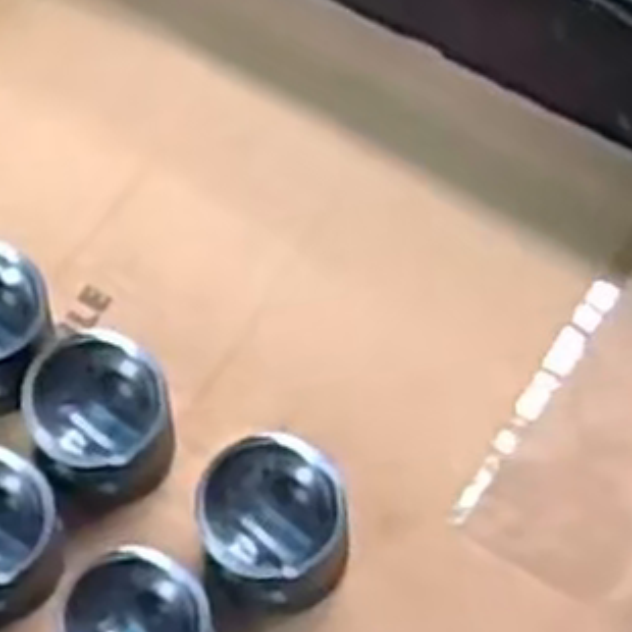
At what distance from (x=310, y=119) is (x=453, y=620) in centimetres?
37.1

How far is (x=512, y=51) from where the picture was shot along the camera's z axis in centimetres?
154.8

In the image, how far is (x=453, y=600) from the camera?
926mm

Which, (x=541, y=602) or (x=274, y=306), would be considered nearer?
(x=541, y=602)

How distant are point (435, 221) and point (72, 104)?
25.8 cm

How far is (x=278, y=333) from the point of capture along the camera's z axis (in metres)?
1.07

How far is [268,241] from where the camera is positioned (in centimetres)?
109.0

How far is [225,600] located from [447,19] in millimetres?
745

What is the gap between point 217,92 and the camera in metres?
1.12

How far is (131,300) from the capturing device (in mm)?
1075

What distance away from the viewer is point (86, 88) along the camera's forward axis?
111.5 centimetres

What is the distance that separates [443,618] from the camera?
92.3 centimetres

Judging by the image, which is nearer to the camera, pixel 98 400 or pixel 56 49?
pixel 98 400

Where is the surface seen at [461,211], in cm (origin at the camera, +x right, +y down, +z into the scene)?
(9.5, -6.8, 109.0)

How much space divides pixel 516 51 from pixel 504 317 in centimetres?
54.5

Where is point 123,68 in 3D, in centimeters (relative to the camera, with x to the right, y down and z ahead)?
(-13.2, -16.9, 112.1)

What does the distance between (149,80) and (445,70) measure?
200 millimetres

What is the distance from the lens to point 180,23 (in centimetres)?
113.3

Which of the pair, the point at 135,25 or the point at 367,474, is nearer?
the point at 367,474

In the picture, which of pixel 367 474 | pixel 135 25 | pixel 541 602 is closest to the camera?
pixel 541 602

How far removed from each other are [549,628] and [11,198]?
45.4cm

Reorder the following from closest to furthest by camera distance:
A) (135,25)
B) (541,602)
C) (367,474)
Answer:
(541,602) → (367,474) → (135,25)

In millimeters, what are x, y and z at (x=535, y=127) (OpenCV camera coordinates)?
(144, -124, 1104)
